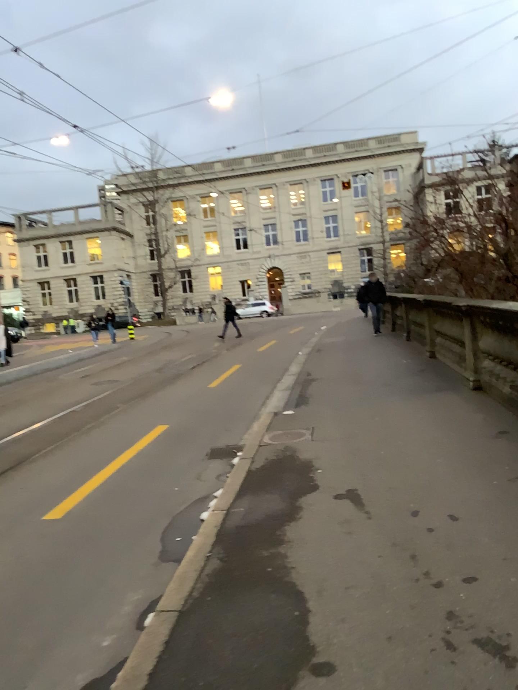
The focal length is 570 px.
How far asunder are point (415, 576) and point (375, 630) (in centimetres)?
47

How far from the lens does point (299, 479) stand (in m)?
4.51

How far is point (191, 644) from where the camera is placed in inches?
98.3

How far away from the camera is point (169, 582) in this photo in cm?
306

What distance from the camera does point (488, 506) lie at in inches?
139

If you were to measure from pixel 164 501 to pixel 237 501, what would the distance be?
2.31 feet

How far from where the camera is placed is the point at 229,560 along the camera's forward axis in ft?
10.8

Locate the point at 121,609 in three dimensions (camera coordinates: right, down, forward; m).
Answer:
(-0.74, 1.47, 3.09)

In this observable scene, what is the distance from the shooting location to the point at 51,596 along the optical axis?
3.33 m

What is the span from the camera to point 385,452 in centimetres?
487

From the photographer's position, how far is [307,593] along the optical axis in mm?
2822

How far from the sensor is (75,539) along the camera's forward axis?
13.5 ft

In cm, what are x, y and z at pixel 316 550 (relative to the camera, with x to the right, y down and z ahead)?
(33, 122, 326)

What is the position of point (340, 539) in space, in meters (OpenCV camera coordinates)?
(0.48, 1.18, 3.35)
